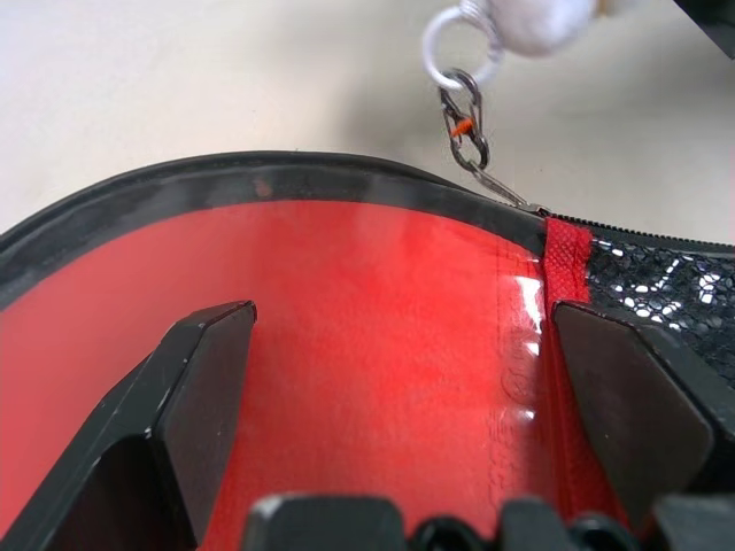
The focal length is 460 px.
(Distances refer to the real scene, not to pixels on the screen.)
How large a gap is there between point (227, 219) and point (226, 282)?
0.019m

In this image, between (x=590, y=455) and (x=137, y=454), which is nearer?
(x=137, y=454)

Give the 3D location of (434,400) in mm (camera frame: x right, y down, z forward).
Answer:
(15, 26, 98)

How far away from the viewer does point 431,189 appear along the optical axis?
12.3 cm

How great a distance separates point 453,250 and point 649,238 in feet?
0.154

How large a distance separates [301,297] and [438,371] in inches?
1.43

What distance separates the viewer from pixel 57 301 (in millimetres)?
117

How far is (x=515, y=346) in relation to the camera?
10.1cm

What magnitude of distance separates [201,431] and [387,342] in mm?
45

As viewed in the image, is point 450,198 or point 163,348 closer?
point 163,348

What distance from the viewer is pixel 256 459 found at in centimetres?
9.8

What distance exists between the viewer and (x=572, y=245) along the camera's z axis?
0.357ft

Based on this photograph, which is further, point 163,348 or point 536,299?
point 536,299

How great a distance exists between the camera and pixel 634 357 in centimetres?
7.6

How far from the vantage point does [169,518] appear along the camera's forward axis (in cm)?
6.4

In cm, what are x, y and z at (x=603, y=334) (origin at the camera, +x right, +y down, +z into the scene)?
(4.6, 1.1, 8.7)

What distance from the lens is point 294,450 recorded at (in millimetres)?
98
